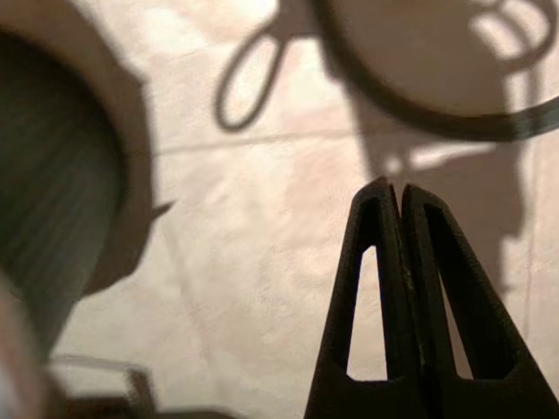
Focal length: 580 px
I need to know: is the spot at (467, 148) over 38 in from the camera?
No.
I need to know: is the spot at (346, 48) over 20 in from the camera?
No.
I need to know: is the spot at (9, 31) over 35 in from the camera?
No.
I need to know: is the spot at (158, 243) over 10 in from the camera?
Yes.
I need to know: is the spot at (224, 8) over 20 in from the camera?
No.
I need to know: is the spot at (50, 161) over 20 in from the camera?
No.
